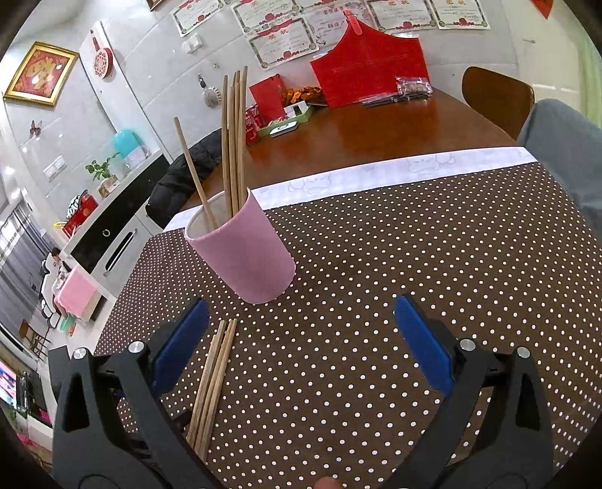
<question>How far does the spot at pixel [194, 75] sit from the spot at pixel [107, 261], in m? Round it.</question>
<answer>Just about 1.03 m.</answer>
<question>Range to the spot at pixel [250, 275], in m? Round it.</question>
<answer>0.23 m or so.</answer>
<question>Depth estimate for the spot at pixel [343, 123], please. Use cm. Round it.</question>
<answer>It's roughly 59 cm from the lens.</answer>
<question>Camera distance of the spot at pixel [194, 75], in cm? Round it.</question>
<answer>Roughly 90 cm from the viewpoint.</answer>
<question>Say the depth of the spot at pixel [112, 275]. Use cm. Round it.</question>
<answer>86 cm or so.</answer>
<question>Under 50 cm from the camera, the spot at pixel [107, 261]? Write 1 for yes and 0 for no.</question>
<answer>0</answer>
